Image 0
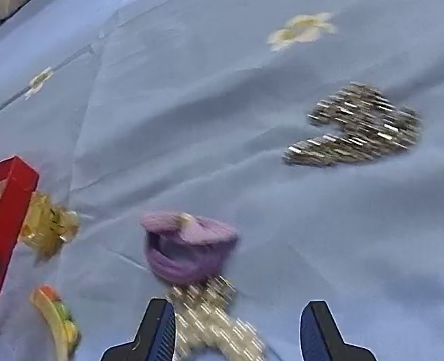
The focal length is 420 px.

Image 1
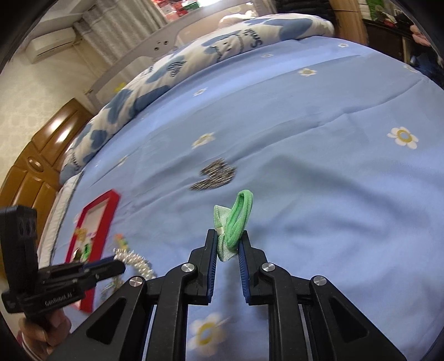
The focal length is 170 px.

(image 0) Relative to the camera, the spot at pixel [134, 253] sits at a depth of 0.228 m.
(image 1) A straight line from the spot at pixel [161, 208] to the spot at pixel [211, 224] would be 0.105 m long.
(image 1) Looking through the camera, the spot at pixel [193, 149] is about 0.306 m away.
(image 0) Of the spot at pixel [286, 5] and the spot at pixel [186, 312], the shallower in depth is the spot at pixel [186, 312].
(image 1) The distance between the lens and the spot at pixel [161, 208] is 0.255 m.
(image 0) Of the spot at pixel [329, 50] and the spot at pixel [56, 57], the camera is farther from the spot at pixel [56, 57].
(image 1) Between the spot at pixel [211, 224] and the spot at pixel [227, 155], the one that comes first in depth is the spot at pixel [211, 224].
